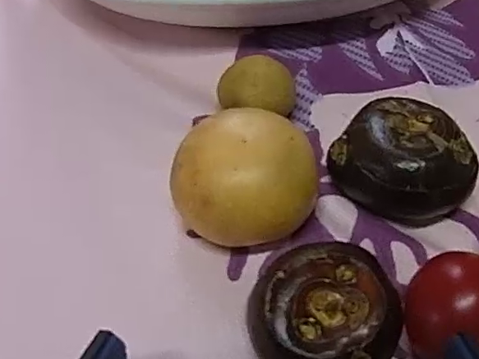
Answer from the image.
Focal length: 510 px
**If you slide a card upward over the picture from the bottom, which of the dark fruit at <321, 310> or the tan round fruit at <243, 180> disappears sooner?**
The dark fruit

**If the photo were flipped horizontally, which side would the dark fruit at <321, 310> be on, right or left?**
Left

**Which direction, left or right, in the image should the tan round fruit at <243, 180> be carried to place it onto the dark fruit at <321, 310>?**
Right

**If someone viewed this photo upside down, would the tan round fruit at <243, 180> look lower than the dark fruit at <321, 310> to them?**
Yes

